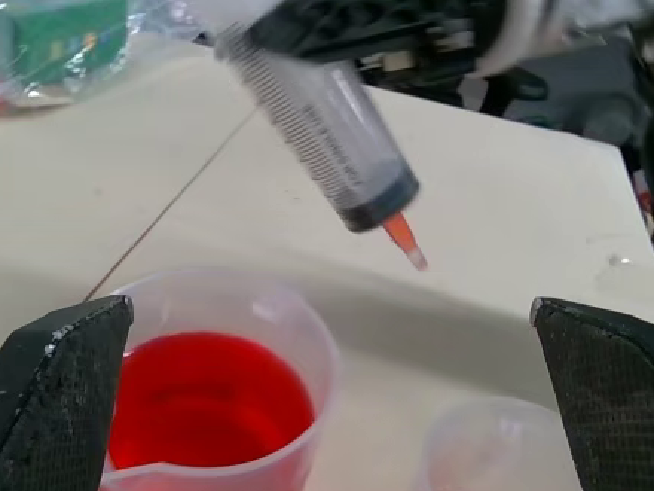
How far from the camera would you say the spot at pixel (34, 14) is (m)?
Roughly 0.477 m.
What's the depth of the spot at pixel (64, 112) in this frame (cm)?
Its depth is about 51.9 cm.
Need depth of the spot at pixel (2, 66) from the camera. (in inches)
Looks like 18.6 in.
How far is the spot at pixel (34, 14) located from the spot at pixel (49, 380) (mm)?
Looks like 508 mm.
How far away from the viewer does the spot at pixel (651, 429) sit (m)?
The depth is 0.072 m.
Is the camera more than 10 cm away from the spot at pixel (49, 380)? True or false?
False
